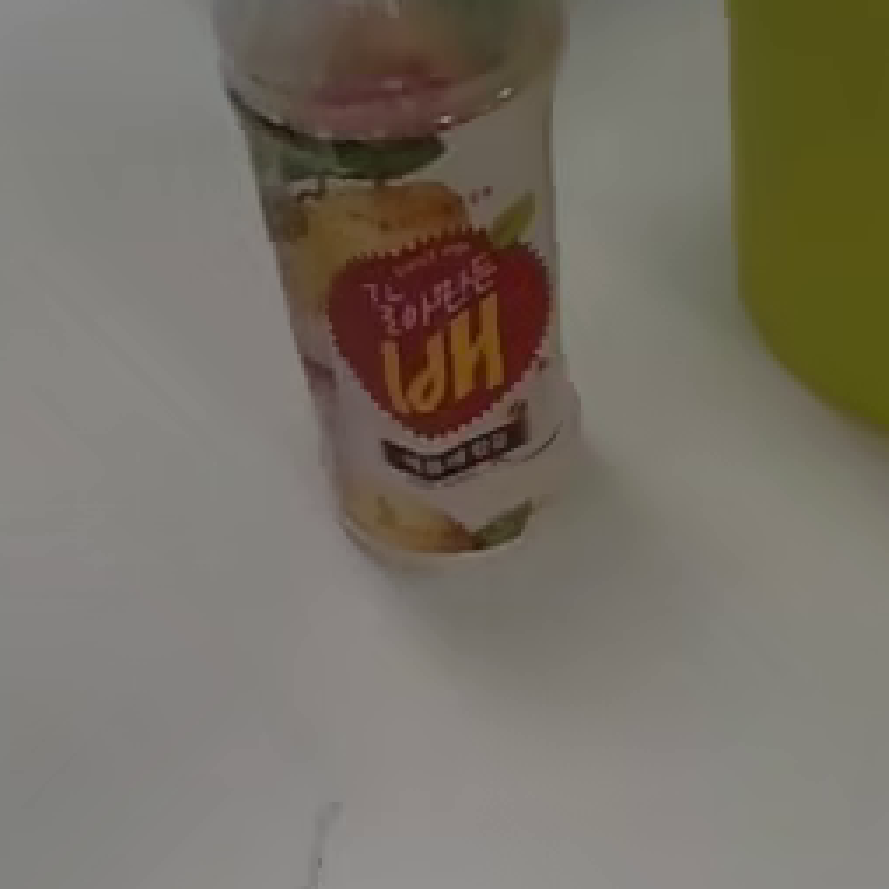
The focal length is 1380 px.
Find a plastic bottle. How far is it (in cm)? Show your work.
Location: (400, 155)
Edges: (227, 95), (556, 84)
Size in pixels = √((556 - 227)² + (95 - 84)²) = 329 px
Real size ≈ 6.2 cm
Depth = focal length · real size / size in pixels = 1380 · 6.2 / 329 = 26.0 cm
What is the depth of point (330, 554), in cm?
36.9
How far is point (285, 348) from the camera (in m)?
0.424
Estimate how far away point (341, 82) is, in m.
0.246
